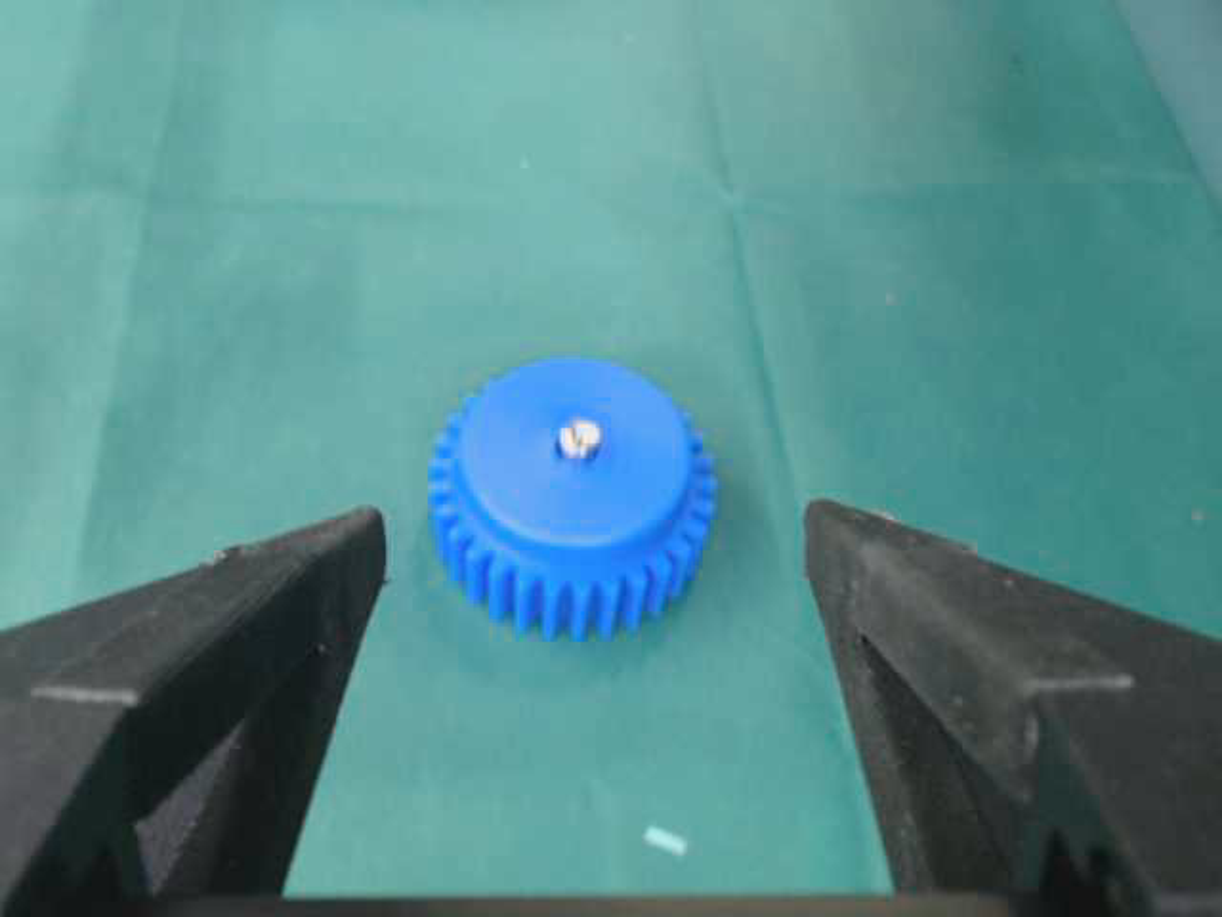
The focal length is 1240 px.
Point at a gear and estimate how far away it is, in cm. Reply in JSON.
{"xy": [569, 476], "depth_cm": 36.7}
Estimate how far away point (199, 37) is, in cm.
52.9
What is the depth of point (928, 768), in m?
0.124
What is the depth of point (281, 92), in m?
0.512
